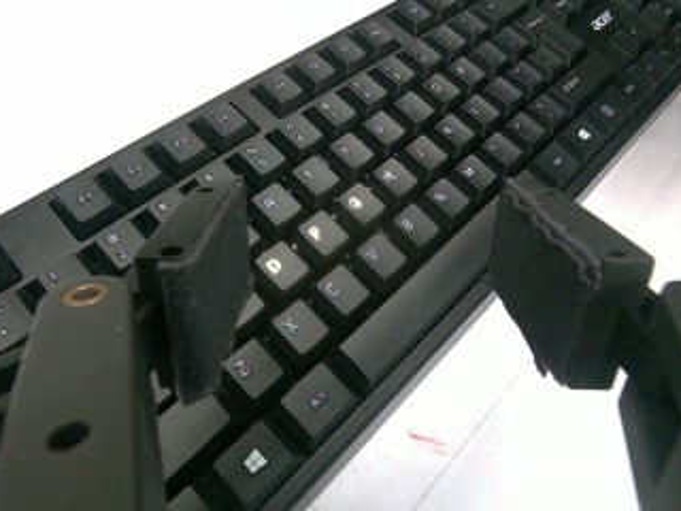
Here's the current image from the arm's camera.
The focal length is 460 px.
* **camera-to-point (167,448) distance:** 0.122 m
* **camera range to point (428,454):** 0.149 m
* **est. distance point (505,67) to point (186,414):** 0.201 m
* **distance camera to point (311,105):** 0.184 m
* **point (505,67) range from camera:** 0.217 m
